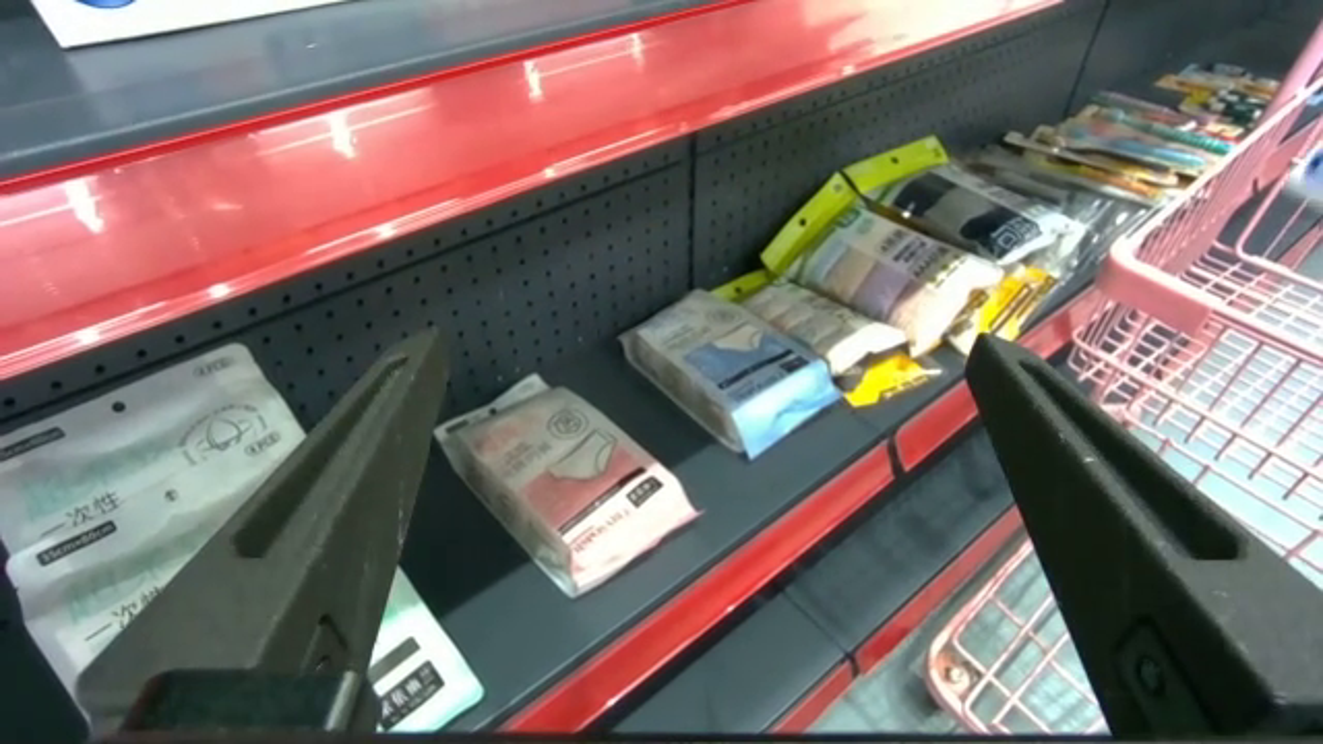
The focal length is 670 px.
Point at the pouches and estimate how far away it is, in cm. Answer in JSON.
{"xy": [569, 486], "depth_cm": 52.2}
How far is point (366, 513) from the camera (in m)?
0.09
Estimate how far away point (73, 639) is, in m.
0.37
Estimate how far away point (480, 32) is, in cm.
19.0
